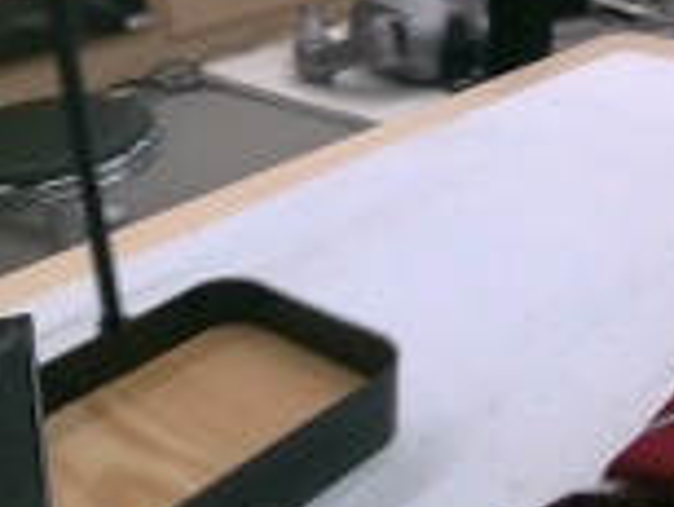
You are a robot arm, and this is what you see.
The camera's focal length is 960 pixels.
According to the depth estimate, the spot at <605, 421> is 1.1 ft from the camera.
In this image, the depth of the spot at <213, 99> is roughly 9.1 ft.
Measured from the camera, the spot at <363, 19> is 8.7 ft away.
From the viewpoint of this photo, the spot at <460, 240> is 1.5 ft away.
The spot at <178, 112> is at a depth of 8.9 ft.
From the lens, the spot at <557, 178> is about 1.7 ft away.
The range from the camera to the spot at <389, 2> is 8.5 ft.
